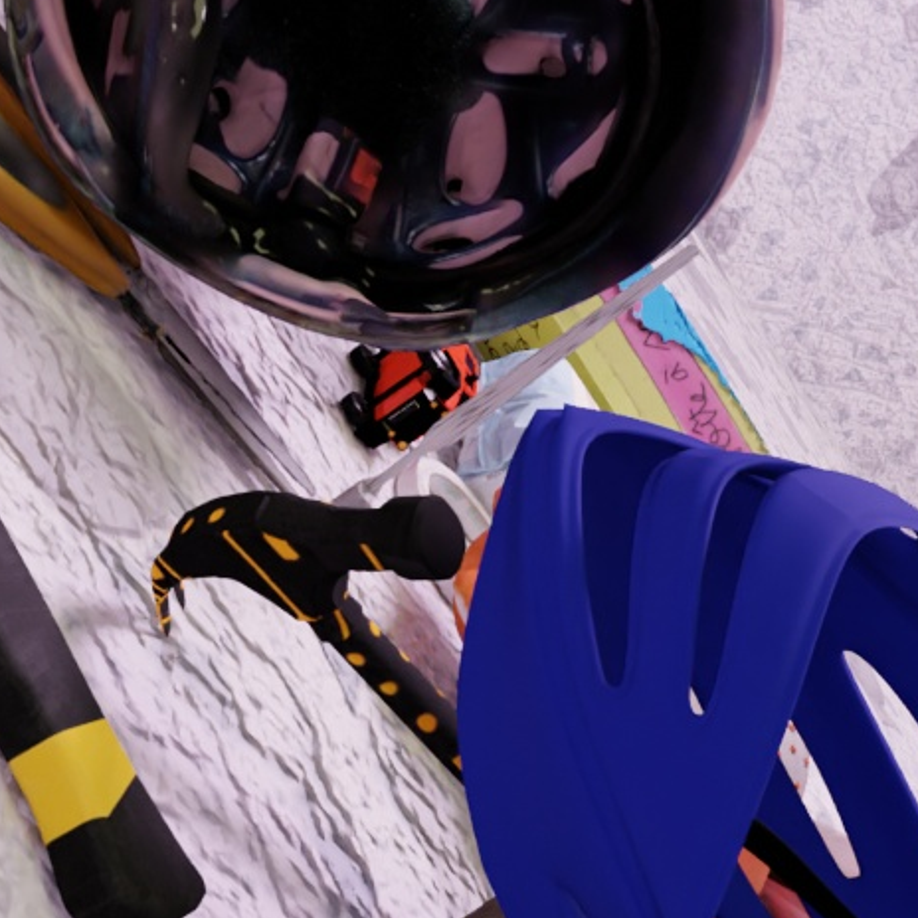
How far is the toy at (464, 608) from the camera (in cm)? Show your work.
Endpoints: (468, 543), (762, 896)
Physical size ~ 18.6 cm
Size in pixels = sqrt((762 - 468)**2 + (896 - 543)**2) = 459 px
Focal length ~ 1820 px
Distance from the camera = focal length * physical size / size in pixels = 1820 * 18.6 / 459 = 73.8 cm
